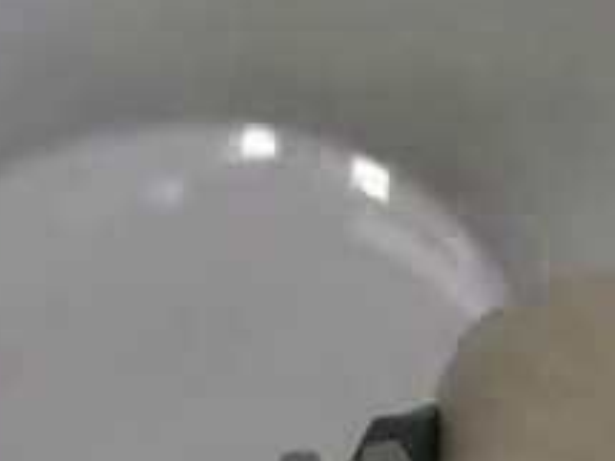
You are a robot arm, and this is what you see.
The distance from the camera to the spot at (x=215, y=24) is 448 mm.
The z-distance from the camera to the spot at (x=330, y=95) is 455 mm.
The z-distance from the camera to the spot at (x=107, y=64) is 441 mm.
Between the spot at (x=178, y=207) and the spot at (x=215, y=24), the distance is 86 mm.
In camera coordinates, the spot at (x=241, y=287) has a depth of 442 mm.
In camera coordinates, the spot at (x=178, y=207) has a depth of 430 mm.
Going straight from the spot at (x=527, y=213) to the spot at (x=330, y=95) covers 114 mm.
